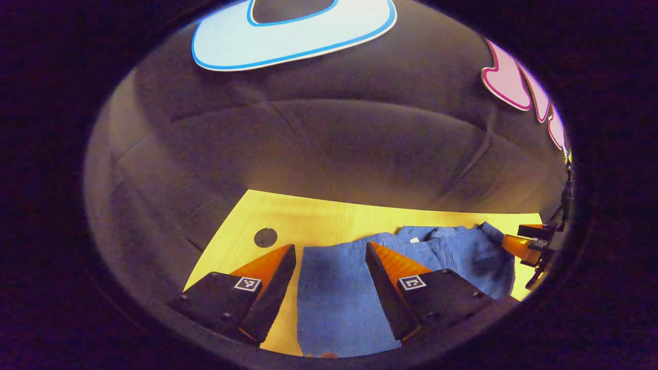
From the camera's point of view, is the yellow wooden table at x=318, y=218 more than 30 cm away?
[a] Yes
[b] No
-> a
From the surface at x=357, y=206, how far is the surface at x=277, y=271?
[a] 31.1 cm
[b] 16.4 cm
[c] 8.6 cm
[d] 59.0 cm
-> a
From where this photo was taken, how far away is the surface at x=277, y=271?
[a] 9.9 cm
[b] 19.4 cm
-> a
What's the camera's distance to the surface at x=222, y=229?
[a] 98.1 cm
[b] 60.1 cm
[c] 36.9 cm
-> c
What is the distance between the camera and the surface at x=314, y=210?
[a] 40.2 cm
[b] 3.9 cm
[c] 18.4 cm
[d] 8.4 cm
-> a
